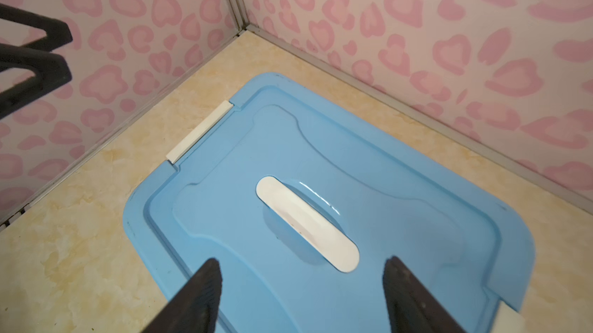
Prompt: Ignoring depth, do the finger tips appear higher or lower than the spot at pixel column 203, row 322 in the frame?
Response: higher

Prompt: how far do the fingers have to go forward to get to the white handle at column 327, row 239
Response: 8.6 cm

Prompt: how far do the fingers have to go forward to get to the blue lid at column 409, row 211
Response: 10.1 cm

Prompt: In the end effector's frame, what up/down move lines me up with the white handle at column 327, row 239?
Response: down by 8.2 cm

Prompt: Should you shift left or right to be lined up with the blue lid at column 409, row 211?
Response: right

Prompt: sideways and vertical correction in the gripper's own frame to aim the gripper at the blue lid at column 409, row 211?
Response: right by 10.1 cm and down by 6.6 cm

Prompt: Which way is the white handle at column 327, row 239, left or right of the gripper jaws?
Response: right

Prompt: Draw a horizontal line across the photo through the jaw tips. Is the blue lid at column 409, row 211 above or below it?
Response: above

